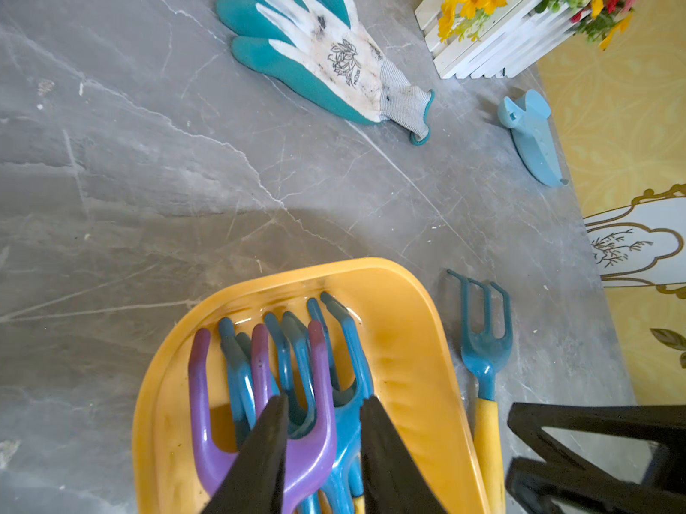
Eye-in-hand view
[INFO] depth reading for the loose rake at (485, 351) (mm): 279
[INFO] distance from camera to the teal glove at (333, 58) (mm): 253
[INFO] estimated depth of the point at (250, 327) (mm): 184
[INFO] estimated 3D distance, the point at (416, 431) to the loose rake at (485, 351) (mm): 110
[INFO] the point at (369, 108) depth value (mm): 272
[INFO] sensor-to-point at (416, 431) distance (mm): 209
[INFO] line length the point at (250, 327) to the teal glove at (333, 58) (mm): 227
